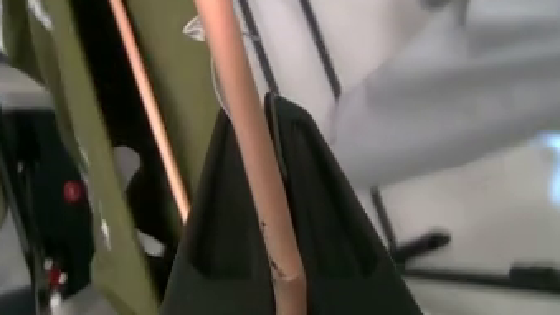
- Check if point (18, 296) is closer to camera than point (522, 312). Answer yes or no.
- yes
- Where along the depth axis is point (20, 114), counting from the camera?
- Approximately 79.5 cm.
- Between point (433, 66) and point (58, 281), which is nearer the lens?
- It's point (433, 66).
- Please tell me the depth of point (522, 98) as seen from the camera.
- It's about 44.5 cm away.
- Quick one: depth of point (527, 228)?
- Its depth is about 135.0 cm.
